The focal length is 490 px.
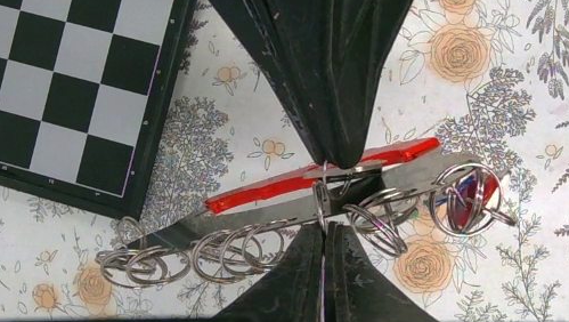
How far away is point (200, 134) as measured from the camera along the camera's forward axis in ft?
1.183

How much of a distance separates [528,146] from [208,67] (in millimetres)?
230

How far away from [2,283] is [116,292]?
90mm

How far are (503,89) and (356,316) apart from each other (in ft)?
0.950

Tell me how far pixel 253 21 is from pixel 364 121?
0.149 ft

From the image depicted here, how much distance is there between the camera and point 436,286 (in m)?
0.325

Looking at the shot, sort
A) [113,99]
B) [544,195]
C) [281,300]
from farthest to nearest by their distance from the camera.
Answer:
[113,99] > [544,195] > [281,300]

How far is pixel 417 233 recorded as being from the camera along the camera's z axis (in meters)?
0.328

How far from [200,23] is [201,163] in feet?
0.331

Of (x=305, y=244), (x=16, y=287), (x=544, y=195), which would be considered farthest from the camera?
(x=16, y=287)

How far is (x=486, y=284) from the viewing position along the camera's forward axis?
0.318 meters

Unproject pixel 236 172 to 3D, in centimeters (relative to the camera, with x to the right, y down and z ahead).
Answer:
(-3.3, 0.9, 35.5)

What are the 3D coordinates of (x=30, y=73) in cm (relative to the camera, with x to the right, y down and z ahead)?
(-17.7, -6.1, 36.5)

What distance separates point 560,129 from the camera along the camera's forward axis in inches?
12.29

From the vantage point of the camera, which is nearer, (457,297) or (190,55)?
(457,297)

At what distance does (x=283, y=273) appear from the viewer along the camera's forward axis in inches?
3.96

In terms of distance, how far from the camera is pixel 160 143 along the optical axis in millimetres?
367

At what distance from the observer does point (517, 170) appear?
317 mm

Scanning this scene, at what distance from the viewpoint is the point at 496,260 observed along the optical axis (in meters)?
0.318

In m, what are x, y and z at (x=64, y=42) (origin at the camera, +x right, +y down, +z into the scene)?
(-0.152, -0.082, 0.360)

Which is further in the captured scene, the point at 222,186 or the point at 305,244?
the point at 222,186

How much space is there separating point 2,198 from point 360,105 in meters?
0.347

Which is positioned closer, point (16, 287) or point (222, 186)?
point (222, 186)
